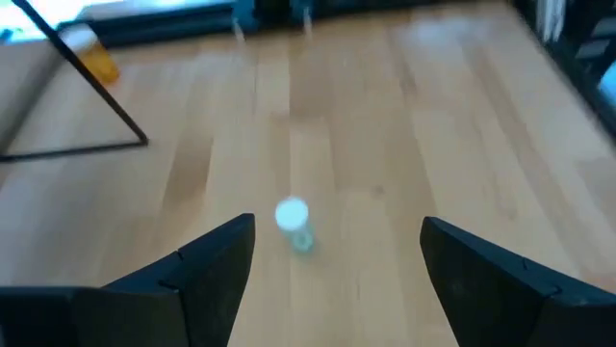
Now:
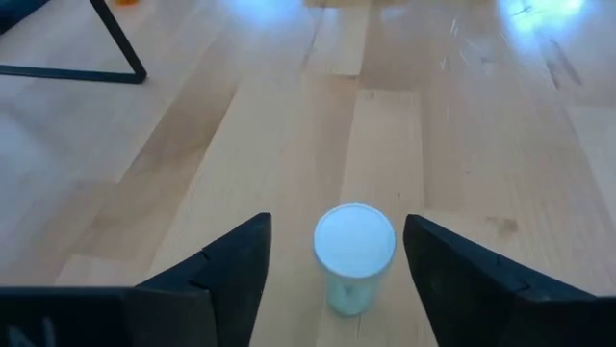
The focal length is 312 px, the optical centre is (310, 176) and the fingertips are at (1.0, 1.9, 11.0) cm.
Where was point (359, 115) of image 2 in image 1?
[292, 138]
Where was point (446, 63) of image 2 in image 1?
[342, 90]
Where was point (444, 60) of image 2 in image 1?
[341, 88]
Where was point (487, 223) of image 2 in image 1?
[368, 192]
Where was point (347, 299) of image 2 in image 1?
[301, 242]
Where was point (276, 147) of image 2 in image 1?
[248, 172]
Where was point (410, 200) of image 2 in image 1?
[327, 188]
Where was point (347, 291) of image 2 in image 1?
[301, 239]
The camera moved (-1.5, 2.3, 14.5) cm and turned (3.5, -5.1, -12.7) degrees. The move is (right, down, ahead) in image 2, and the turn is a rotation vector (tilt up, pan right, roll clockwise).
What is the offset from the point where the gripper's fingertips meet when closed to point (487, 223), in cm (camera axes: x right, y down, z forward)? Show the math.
In image 1: (368, 192)
Lens distortion: small
Without the rotation = (368, 192) rotated by (-3.5, 5.1, 12.7) degrees = (390, 227)
Parallax in x = 390 - 487 = -97 px
Pixels from centre = 390 - 310 = 80 px
Depth = (focal length * move right - pixels from centre * move ahead) / parallax = (312 * (-1.5) - 80 * 14.5) / (-97) = (-468 - 1160) / (-97) = -1628 / (-97) = 16.8 cm
Right of the camera = (x - centre x) * depth / focal length = (487 - 310) * 16.8 / 312 = 9.5 cm
Down from the camera = (y - centre y) * depth / focal length = (223 - 176) * 16.8 / 312 = 2.5 cm
Offset = (right, down, depth) - fingertips = (9.5, 2.5, 16.8) - (1.0, 1.9, 11.0) = (8.5, 0.6, 5.8) cm
Between the fingers? no
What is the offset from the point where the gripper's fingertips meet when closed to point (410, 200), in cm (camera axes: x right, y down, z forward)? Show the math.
In image 1: (327, 188)
Lens distortion: small
Without the rotation = (327, 188) rotated by (-3.5, 5.1, 12.7) degrees = (350, 214)
Parallax in x = 350 - 410 = -60 px
Pixels from centre = 350 - 310 = 40 px
Depth = (focal length * move right - pixels from centre * move ahead) / parallax = (312 * (-1.5) - 40 * 14.5) / (-60) = (-468 - 580) / (-60) = -1048 / (-60) = 17.5 cm
Right of the camera = (x - centre x) * depth / focal length = (410 - 310) * 17.5 / 312 = 5.6 cm
Down from the camera = (y - centre y) * depth / focal length = (200 - 176) * 17.5 / 312 = 1.3 cm
Offset = (right, down, depth) - fingertips = (5.6, 1.3, 17.5) - (1.0, 1.9, 11.0) = (4.6, -0.6, 6.5) cm
Between the fingers? no
